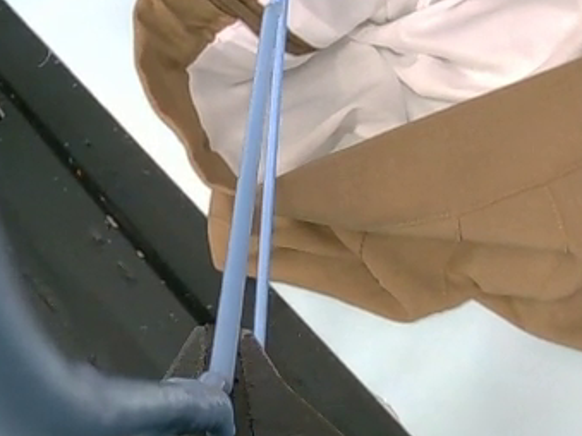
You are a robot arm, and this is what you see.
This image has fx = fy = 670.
what is distance of the spot at pixel <55, 33> to the camera
[m] Leave out the unit.
0.430
Range to the spot at pixel <292, 11>? [m] Leave out the unit.
0.301
Estimate how far the spot at pixel <388, 347> lies from the spot at pixel <497, 287> in the physical scene. [m] Leave out the unit.
0.062
